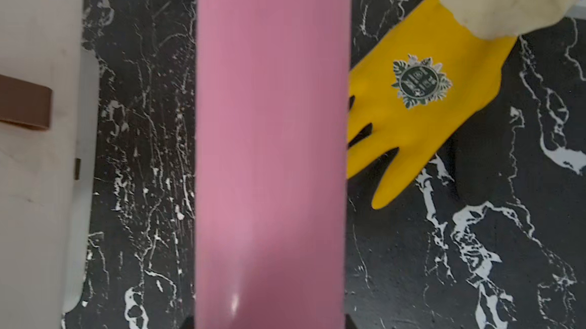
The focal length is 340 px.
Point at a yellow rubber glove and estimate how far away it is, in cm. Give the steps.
Location: (427, 78)
Opposite edges: (404, 19), (489, 101)
Apparent size = sqrt((489 - 404)**2 + (101 - 19)**2) = 118 px
True size ~ 9.1 cm
Depth = focal length * true size / apparent size = 340 * 9.1 / 118 = 26.2 cm
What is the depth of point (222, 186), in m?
0.067
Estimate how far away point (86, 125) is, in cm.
38.4
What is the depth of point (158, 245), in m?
0.340
